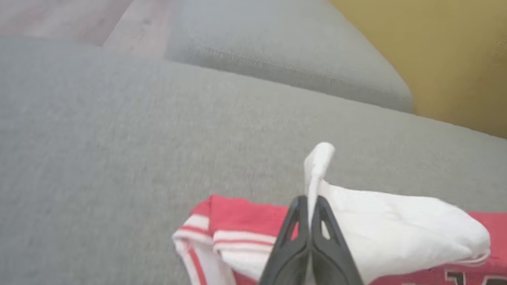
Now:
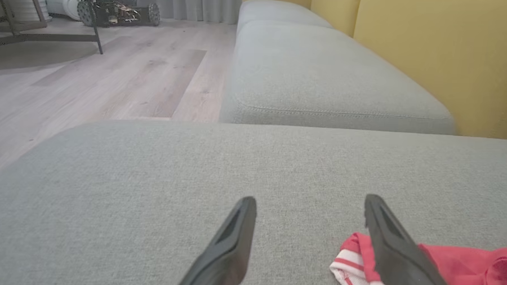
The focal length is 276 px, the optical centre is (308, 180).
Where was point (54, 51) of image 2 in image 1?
out of view
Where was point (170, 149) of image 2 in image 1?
[105, 83]
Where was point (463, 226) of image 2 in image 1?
hidden
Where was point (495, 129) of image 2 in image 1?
[449, 115]
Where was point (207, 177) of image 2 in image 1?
[155, 125]
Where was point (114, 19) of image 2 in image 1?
out of view
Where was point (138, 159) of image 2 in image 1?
[60, 90]
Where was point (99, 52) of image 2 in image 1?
out of view
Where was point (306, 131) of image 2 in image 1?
[274, 87]
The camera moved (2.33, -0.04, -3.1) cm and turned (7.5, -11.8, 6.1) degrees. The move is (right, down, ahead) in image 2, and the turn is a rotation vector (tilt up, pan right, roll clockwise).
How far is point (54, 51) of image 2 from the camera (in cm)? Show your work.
Same point in image 1: out of view, so can't triangulate
Estimated depth ≈ 169.2 cm
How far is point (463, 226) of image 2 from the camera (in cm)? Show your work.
Same point in image 1: hidden, so can't triangulate
Estimated depth ≈ 26.2 cm
